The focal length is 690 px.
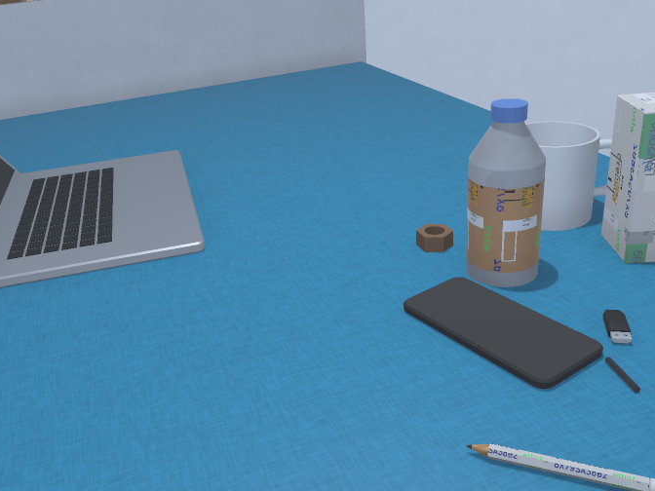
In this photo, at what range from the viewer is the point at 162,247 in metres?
0.726

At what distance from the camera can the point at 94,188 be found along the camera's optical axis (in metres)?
0.904

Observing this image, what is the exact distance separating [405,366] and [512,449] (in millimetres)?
117

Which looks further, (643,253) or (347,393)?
(643,253)

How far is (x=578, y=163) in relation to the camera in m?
0.696

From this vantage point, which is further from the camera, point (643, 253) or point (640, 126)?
point (643, 253)

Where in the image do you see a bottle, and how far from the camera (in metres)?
[505,200], 0.593 metres

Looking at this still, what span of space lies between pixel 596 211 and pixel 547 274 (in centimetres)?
15.8

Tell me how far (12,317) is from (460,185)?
1.737 feet

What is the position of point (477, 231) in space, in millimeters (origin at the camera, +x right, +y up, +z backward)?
(133, 13, -622)

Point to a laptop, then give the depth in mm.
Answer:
(8, 207), 868 mm

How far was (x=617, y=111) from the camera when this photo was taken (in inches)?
25.58

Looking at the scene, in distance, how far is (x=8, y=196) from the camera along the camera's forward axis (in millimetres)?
893

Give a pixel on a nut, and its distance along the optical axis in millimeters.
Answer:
(435, 238), 694 millimeters

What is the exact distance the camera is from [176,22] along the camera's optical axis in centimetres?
139.1

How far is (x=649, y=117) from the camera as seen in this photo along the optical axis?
1.944 ft

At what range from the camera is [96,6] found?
132.3cm

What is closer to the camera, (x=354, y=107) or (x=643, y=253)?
(x=643, y=253)

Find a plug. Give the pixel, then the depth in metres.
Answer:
(617, 326), 0.549 metres

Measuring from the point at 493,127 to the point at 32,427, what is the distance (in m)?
0.437

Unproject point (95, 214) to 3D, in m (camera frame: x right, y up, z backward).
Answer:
(-0.280, 0.037, -0.820)
